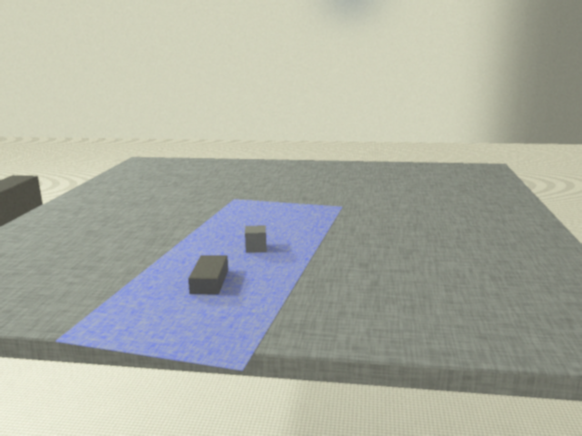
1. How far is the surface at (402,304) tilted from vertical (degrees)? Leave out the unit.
90
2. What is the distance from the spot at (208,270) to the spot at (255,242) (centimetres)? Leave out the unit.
13
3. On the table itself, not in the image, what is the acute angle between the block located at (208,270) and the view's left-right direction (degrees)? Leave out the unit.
87
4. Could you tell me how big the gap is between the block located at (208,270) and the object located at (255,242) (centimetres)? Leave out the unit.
7
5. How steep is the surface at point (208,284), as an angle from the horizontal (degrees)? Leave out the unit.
90
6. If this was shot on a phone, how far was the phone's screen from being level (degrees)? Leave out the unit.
71
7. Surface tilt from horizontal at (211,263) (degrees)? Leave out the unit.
0
